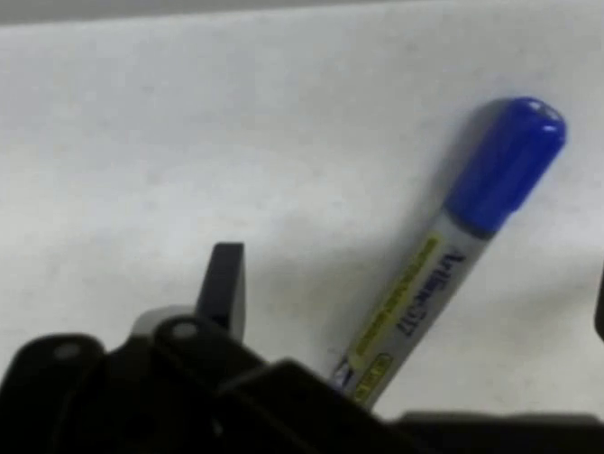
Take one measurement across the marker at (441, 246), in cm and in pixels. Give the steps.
Real size ≈ 1.6 cm
Opposite edges: (425, 235), (471, 267)
Size in pixels = √((471 − 425)² + (267 − 235)²) = 56 px
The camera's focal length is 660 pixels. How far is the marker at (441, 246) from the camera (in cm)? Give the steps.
Depth = focal length × real size / size in pixels = 660 × 1.6 / 56 = 18.9 cm
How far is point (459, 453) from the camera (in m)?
0.089
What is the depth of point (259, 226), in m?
0.206
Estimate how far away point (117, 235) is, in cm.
20.6
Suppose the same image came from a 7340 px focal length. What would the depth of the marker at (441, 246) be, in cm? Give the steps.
Depth = focal length × real size / size in pixels = 7340 × 1.6 / 56 = 209.7 cm
